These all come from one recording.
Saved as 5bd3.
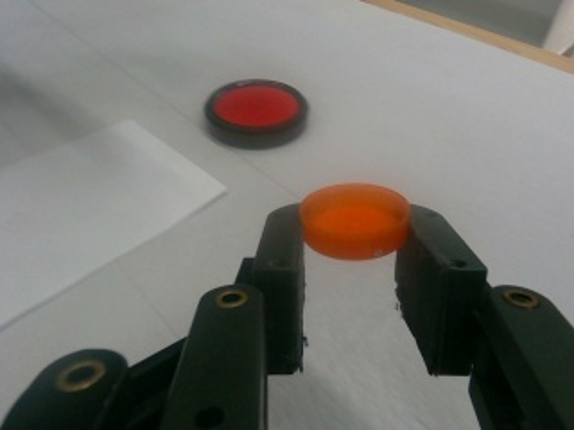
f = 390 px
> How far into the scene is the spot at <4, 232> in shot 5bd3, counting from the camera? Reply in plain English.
That's 19.8cm.
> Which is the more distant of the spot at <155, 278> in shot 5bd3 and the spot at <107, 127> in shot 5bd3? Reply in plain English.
The spot at <107, 127> in shot 5bd3, by depth.
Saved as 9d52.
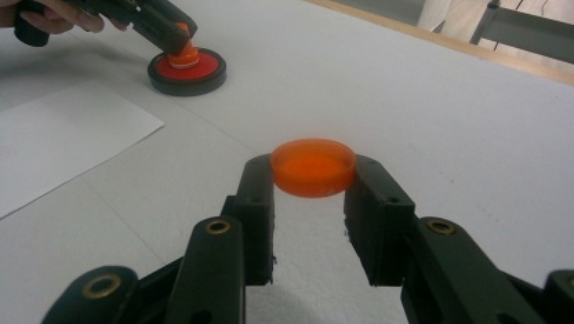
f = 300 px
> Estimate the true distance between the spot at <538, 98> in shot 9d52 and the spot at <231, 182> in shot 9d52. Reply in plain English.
Looks like 30.8cm.
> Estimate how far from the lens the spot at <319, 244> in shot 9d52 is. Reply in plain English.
Close to 16.4cm.
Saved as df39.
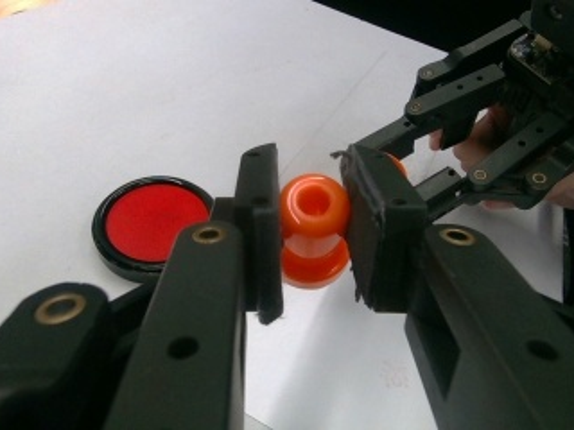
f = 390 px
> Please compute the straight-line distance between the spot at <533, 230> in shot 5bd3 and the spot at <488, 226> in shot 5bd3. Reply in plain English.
Best guess: 2.4cm.
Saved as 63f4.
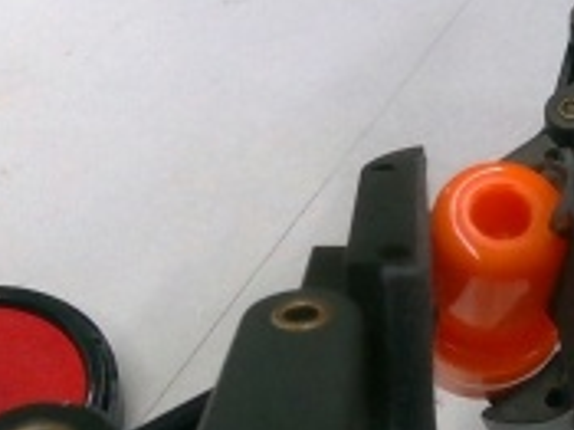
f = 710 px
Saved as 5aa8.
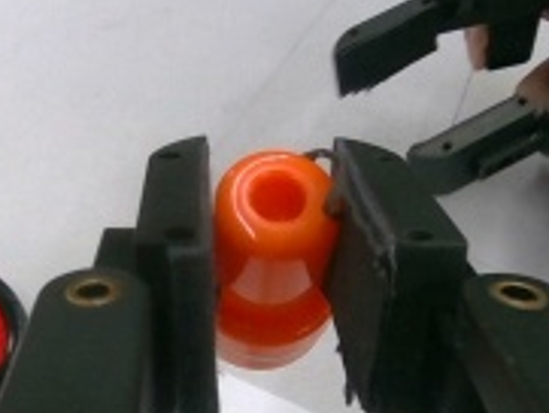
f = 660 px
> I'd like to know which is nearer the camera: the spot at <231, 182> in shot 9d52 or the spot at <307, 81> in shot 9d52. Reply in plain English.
The spot at <231, 182> in shot 9d52 is nearer.
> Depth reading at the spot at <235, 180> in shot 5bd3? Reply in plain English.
22.6cm from the camera.
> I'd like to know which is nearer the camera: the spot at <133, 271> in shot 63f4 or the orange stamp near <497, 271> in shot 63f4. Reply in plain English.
The orange stamp near <497, 271> in shot 63f4 is nearer.
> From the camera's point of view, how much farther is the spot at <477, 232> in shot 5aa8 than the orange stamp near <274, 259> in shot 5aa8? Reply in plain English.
Estimated 19.3cm.
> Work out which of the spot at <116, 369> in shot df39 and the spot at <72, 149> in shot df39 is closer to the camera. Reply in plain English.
The spot at <116, 369> in shot df39 is closest.
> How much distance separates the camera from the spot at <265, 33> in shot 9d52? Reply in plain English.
I'd estimate 35.9cm.
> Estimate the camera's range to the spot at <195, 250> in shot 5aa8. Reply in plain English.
It's about 7.9cm away.
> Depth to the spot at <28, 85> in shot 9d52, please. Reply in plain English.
25.2cm.
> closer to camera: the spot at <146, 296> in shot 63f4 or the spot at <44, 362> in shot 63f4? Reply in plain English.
The spot at <44, 362> in shot 63f4 sits closer.
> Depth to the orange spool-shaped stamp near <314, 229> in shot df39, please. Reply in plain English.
It's about 10.1cm away.
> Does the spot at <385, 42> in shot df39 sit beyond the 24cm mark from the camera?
Yes
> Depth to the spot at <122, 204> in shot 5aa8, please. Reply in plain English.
I'd say 25.4cm.
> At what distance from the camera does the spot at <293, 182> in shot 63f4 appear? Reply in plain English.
That's 25.0cm.
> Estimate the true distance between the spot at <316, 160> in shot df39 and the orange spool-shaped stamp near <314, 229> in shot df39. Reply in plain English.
Close to 19.7cm.
